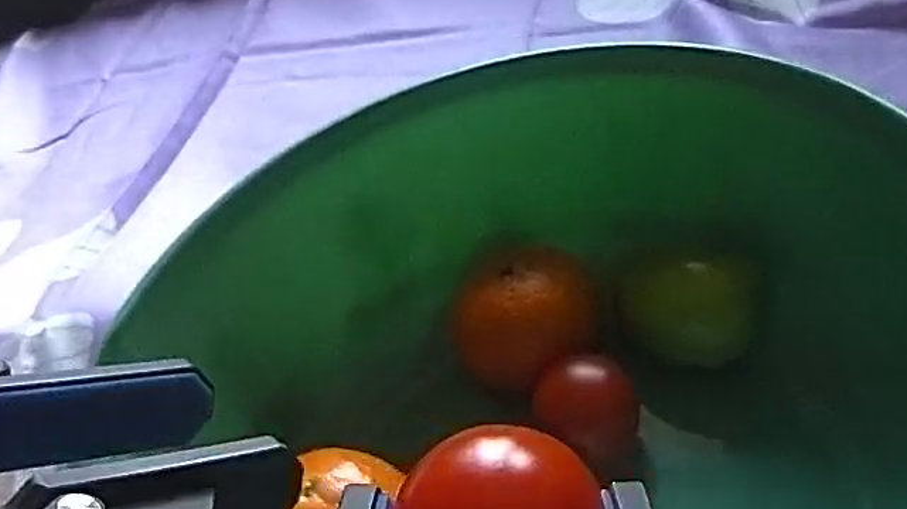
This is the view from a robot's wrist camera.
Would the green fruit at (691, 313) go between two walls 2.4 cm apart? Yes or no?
No
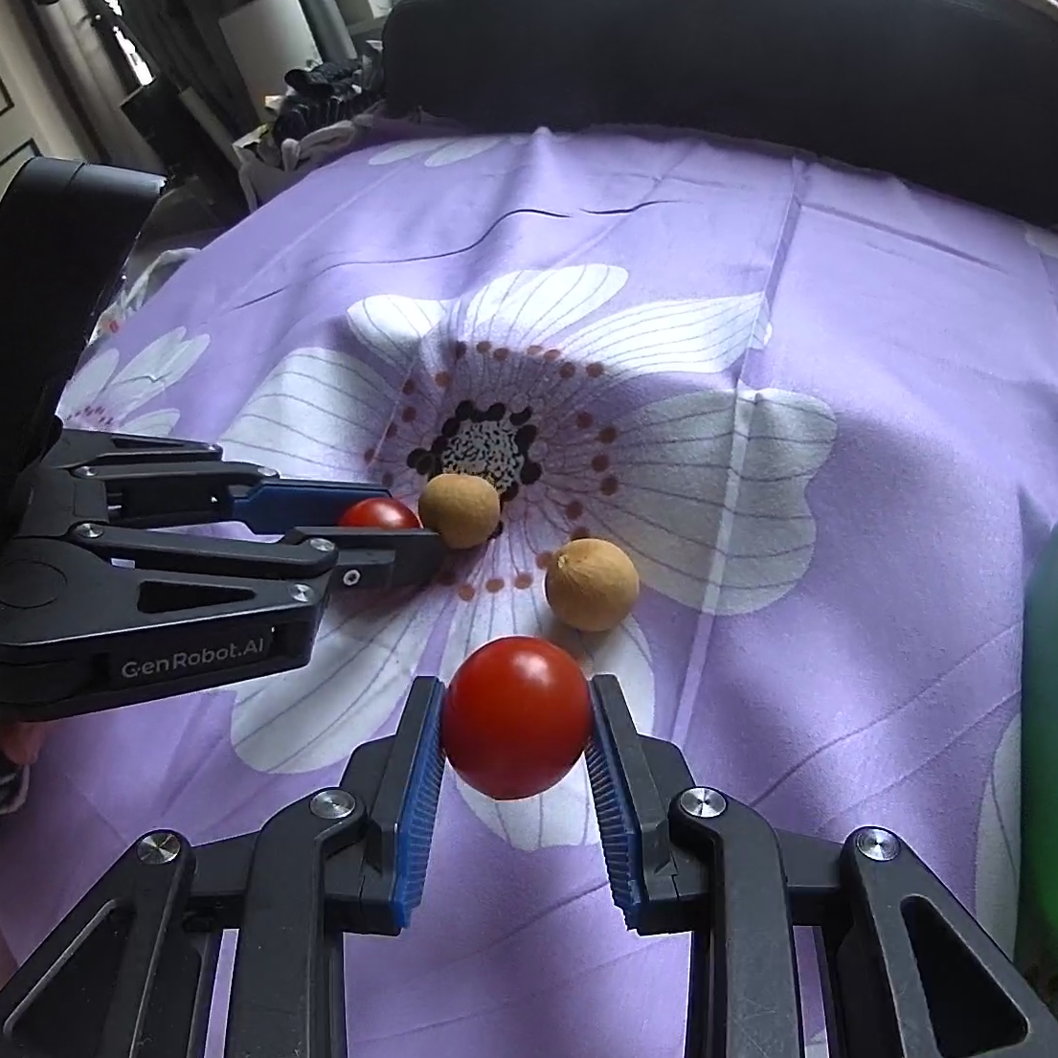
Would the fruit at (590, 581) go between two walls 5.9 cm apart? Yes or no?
Yes
